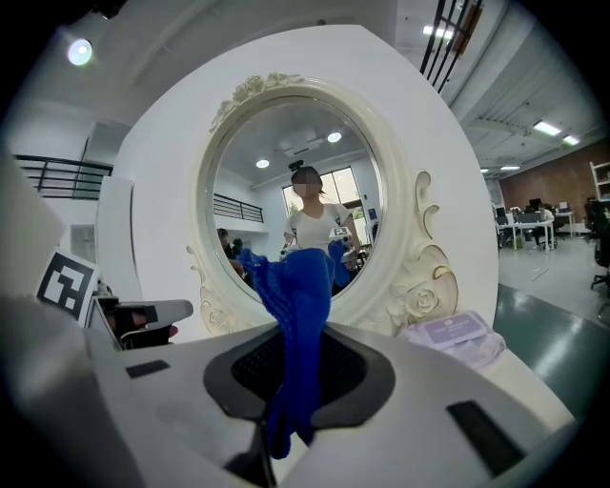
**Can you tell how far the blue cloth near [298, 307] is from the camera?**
It's about 85 millimetres away.

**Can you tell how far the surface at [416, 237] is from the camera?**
It's about 211 millimetres away.

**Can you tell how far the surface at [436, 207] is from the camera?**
It's about 200 millimetres away.

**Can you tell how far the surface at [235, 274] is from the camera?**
It's about 360 millimetres away.

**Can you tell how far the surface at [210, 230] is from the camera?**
It's about 364 millimetres away.

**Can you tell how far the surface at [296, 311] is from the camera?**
It's about 84 millimetres away.

